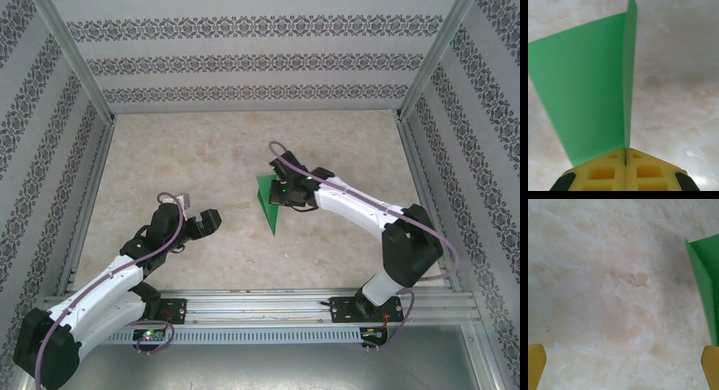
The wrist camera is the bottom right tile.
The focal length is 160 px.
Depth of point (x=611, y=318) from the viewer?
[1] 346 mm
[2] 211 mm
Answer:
2
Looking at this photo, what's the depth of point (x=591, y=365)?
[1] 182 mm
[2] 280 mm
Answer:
1
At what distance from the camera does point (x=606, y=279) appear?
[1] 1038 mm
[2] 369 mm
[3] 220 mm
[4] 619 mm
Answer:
3
